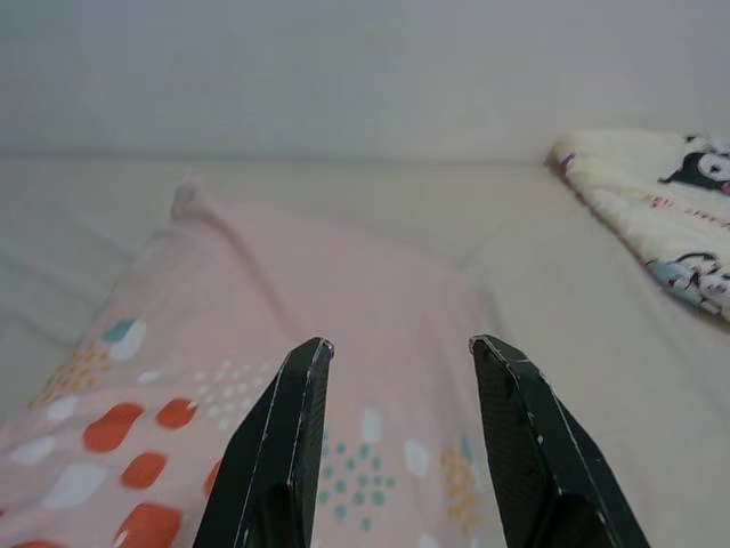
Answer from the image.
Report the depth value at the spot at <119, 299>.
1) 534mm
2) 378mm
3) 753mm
2
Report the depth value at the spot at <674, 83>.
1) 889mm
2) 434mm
1
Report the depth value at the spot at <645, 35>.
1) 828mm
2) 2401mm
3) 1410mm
1
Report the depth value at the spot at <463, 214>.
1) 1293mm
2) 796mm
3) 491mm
2
